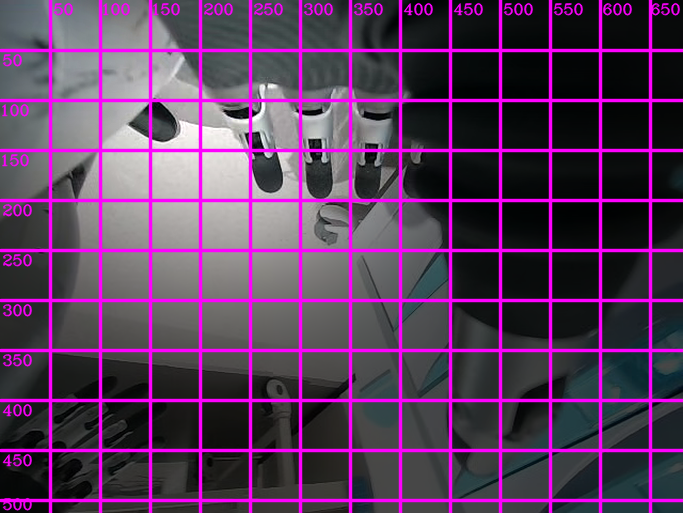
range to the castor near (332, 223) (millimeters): 798
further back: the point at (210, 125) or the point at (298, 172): point at (298, 172)
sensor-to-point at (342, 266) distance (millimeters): 1030
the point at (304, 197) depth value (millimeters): 834
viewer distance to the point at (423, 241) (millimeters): 542
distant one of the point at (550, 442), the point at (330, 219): point at (330, 219)
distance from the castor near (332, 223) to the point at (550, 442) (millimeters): 604
